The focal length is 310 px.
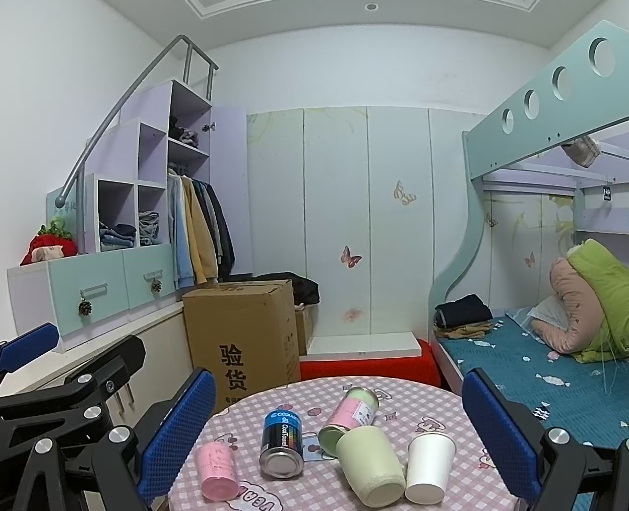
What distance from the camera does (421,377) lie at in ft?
4.907

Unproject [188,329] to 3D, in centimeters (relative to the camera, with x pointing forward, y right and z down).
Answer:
(128.5, -56.9, 31.8)

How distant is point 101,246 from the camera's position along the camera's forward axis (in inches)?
38.06

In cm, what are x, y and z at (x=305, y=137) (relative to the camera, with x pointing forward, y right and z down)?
(187.1, -6.3, -74.7)

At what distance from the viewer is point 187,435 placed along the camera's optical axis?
0.082 meters

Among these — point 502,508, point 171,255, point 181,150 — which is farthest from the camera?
point 181,150

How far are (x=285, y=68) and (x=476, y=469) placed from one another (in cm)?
228.6

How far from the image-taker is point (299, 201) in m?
1.902

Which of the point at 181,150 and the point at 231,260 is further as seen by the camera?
the point at 231,260

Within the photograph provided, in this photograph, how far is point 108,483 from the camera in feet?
0.146

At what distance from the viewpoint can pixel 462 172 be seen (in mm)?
1756

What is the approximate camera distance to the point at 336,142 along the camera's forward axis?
1.851 meters

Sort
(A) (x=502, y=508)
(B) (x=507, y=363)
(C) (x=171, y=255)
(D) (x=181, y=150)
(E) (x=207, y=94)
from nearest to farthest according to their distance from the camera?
(A) (x=502, y=508), (B) (x=507, y=363), (C) (x=171, y=255), (D) (x=181, y=150), (E) (x=207, y=94)

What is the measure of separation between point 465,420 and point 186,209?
4.760ft

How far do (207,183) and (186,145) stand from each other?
28.1cm

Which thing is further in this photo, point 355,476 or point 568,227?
point 568,227

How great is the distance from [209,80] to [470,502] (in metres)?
2.345

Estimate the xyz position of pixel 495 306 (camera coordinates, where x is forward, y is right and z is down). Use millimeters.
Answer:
(1768, 1179, 316)

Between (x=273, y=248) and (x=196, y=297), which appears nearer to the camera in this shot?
(x=196, y=297)

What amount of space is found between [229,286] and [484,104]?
6.478 feet

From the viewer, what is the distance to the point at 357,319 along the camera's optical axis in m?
1.907

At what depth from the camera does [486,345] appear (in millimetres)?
1387

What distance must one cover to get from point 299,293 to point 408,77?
1.575 meters
